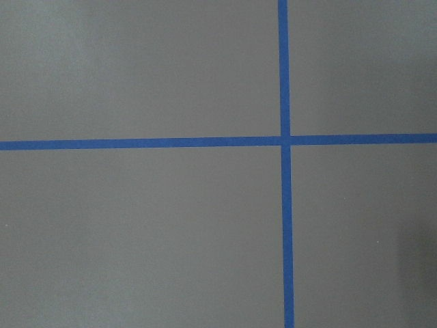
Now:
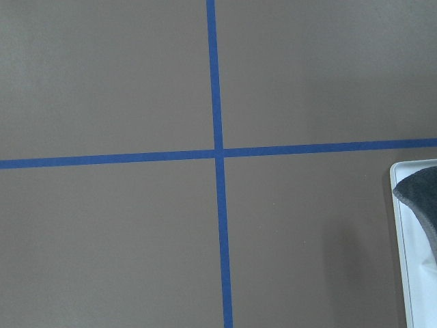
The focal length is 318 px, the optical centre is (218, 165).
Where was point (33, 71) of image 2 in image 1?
[92, 48]
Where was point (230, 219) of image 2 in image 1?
[295, 212]
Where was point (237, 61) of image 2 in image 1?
[309, 39]
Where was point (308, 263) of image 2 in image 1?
[380, 265]
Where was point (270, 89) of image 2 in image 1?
[345, 70]
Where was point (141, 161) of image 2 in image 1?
[201, 146]
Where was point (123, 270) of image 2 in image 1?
[179, 260]
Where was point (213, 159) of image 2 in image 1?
[279, 147]
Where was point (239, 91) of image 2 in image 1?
[310, 73]
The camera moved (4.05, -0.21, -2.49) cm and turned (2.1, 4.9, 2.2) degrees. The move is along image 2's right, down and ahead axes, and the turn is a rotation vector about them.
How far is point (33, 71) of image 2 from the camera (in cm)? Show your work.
In image 1: (92, 48)
Lens distortion: small
With the camera's turn undone = (92, 48) rotated by (-2.1, -4.9, -2.2) degrees = (57, 62)
Shift in x = 57 - 33 = 24 px
Pixels from centre = 57 - 218 = -161 px
Depth = (focal length × move right - pixels from centre × move ahead) / shift = (318 × 4.05 - (-161) × (-2.49)) / 24 = (1287.9 - 400.89) / 24 = 887.01 / 24 = 37.0 cm
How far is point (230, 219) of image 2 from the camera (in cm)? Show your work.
In image 1: (295, 212)
Lens distortion: small
With the camera's turn undone = (295, 212) rotated by (-2.1, -4.9, -2.2) degrees = (269, 221)
Shift in x = 269 - 230 = 39 px
Pixels from centre = 269 - 218 = 51 px
Depth = (focal length × move right - pixels from centre × move ahead) / shift = (318 × 4.05 - 51 × (-2.49)) / 39 = (1287.9 - (-126.99)) / 39 = 1414.89 / 39 = 36.3 cm
